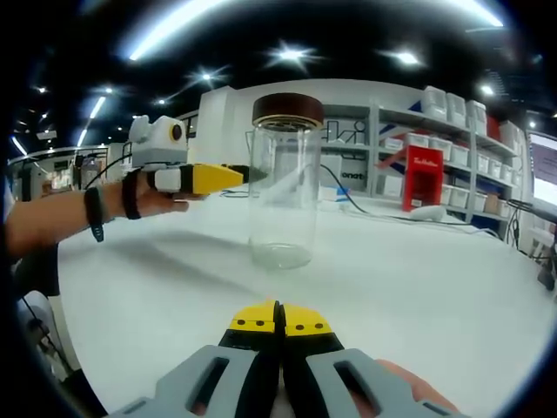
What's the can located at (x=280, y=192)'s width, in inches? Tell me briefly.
To grasp the can located at (x=280, y=192), the gripper must open about 2.8 inches.
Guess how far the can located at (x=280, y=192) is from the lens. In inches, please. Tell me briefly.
In camera coordinates, the can located at (x=280, y=192) has a depth of 6.8 inches.
